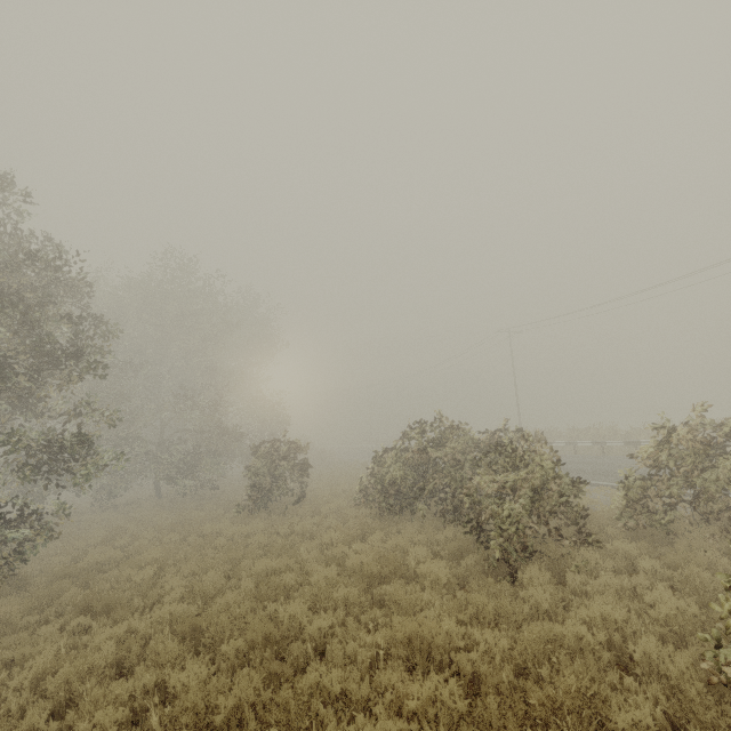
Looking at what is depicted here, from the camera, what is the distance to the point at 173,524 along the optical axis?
15.1m

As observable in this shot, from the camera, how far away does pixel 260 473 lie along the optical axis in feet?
53.7

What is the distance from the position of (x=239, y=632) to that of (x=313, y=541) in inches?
190

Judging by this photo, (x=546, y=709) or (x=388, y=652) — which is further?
(x=388, y=652)

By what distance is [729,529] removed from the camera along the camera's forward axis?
809cm

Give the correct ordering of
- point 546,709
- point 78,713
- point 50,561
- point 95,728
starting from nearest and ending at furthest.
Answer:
point 546,709, point 95,728, point 78,713, point 50,561

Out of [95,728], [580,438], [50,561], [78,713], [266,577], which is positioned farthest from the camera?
[580,438]

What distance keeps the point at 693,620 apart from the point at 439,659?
356 cm

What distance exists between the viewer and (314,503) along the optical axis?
16812mm

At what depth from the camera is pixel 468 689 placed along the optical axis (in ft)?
15.1

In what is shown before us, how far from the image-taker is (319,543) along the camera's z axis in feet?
37.1

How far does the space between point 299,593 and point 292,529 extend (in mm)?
5432

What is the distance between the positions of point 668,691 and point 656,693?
20 centimetres

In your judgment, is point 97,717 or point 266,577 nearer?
point 97,717

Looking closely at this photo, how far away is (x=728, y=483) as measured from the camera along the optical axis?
7184mm

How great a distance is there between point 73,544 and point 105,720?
1288 cm

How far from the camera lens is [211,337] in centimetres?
2559

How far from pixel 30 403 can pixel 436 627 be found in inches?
512

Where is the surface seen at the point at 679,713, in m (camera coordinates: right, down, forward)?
(3.11, 3.45, 3.62)

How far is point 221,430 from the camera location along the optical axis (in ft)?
80.0

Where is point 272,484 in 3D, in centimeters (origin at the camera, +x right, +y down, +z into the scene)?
(-437, 561, 1717)

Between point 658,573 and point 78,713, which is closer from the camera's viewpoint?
point 78,713

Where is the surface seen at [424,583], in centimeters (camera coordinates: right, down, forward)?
(116, 427, 718)
